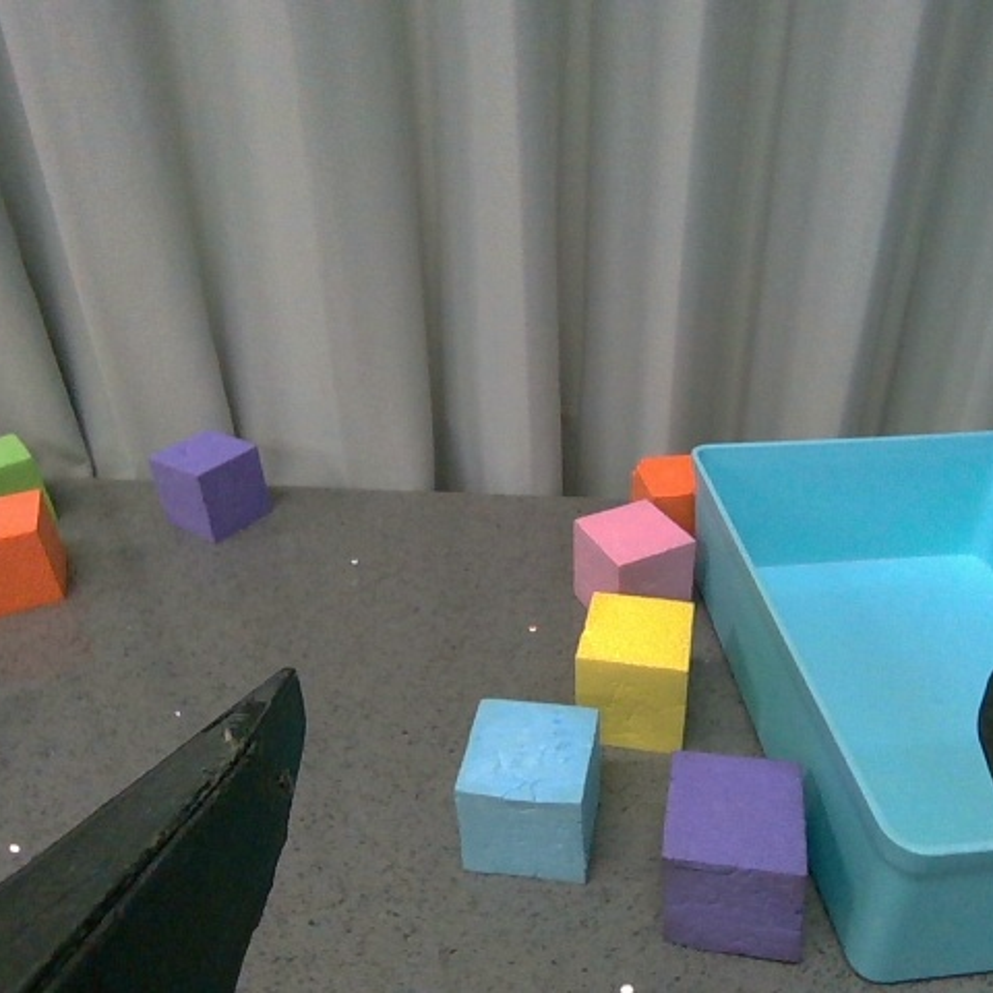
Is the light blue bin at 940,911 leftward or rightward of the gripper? right
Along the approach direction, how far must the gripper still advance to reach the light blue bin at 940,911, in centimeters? 11.6
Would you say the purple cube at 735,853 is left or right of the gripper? right
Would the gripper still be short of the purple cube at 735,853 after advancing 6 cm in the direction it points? Yes.
